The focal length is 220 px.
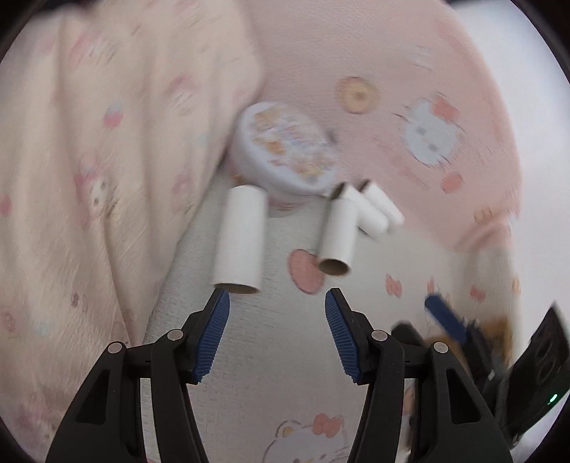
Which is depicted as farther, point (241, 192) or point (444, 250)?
point (444, 250)

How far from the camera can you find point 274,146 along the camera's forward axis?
211 millimetres

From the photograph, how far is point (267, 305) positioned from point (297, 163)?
0.495 ft

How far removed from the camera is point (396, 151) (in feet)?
1.190

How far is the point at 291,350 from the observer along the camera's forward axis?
0.696ft

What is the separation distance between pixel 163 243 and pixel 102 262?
63 mm

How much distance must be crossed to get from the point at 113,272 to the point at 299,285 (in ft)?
0.634

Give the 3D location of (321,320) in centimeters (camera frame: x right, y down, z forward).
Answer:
(4.9, 9.9, 24.8)

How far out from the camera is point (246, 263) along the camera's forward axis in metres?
0.181

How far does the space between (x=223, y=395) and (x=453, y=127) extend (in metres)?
0.586

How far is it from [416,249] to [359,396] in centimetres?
36.5

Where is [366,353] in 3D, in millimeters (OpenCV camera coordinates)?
(31, 42, 68)

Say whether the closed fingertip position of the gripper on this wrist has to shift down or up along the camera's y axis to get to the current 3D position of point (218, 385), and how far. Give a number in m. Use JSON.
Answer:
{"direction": "down", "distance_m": 0.100}

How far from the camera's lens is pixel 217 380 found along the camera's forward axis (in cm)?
16.3

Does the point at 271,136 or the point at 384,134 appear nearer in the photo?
the point at 271,136

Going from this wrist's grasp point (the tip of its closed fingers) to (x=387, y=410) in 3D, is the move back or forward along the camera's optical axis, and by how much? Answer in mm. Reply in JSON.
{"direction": "back", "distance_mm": 91}

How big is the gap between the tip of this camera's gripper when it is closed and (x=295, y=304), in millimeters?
115

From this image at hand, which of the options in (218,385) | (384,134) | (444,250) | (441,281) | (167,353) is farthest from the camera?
(444,250)

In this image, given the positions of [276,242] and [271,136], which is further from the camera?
[276,242]

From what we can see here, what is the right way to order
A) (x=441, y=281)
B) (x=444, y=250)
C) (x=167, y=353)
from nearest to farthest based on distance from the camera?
(x=167, y=353), (x=441, y=281), (x=444, y=250)

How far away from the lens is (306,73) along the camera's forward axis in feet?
0.756

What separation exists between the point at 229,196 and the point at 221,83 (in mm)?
125

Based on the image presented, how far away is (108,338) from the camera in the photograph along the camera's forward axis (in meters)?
0.094

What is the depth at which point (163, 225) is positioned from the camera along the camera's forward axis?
0.503 ft

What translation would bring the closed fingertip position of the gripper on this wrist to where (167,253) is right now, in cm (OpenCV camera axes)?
(-9.3, -2.2, 3.3)

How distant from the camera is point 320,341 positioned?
0.772ft

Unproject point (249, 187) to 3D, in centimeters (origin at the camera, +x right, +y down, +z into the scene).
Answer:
(-3.1, -4.9, 20.9)
